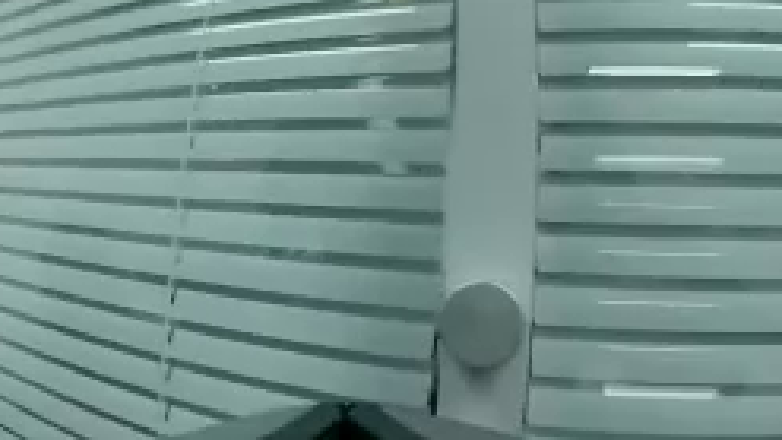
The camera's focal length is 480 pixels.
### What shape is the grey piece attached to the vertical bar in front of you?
Round, like a disc

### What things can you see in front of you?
Slatted blinds, a vertical frame bar, a round knob, a thin cord and the gripper's edge

### At what distance from the camera does the round knob at (482, 324) appear?
I'd estimate 165 mm.

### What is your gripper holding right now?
Nothing visible

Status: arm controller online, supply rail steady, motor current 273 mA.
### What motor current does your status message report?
The status message reports a motor current of 273 mA.

